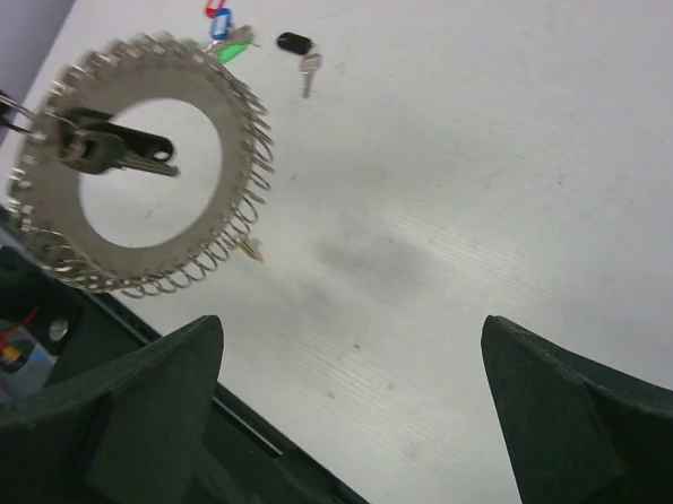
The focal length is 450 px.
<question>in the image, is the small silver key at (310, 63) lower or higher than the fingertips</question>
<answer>Higher</answer>
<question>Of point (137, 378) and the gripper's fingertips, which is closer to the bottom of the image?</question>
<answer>Point (137, 378)</answer>
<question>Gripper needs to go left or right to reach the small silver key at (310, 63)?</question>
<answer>Left</answer>
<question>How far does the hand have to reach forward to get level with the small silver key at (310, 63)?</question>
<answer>404 mm</answer>
